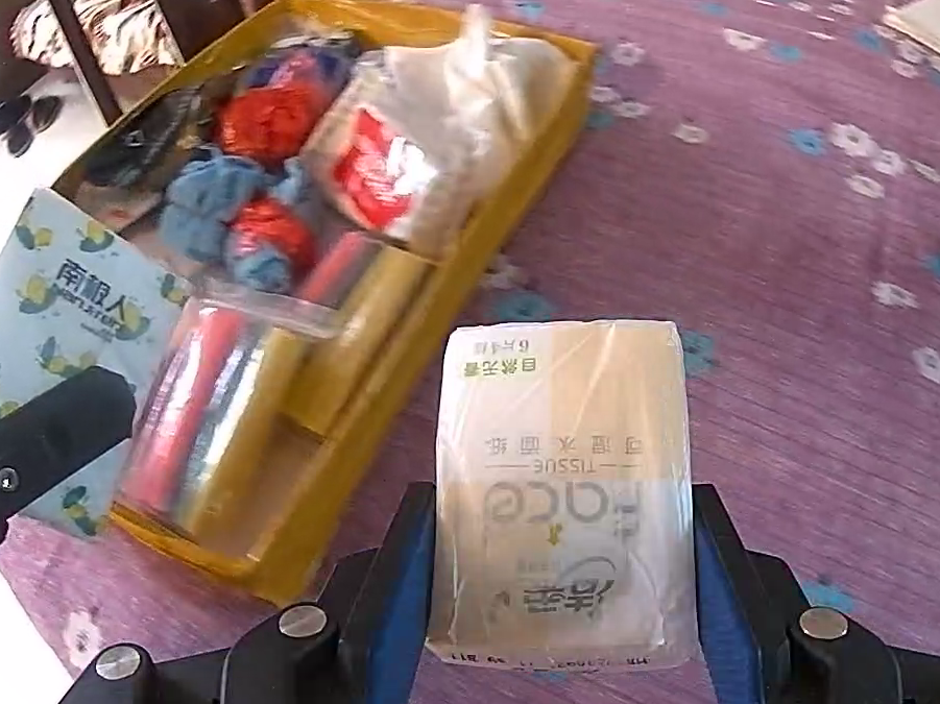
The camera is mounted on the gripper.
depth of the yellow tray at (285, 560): 17.6cm
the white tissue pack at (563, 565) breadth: 4.5cm
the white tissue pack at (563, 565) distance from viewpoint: 10.2cm
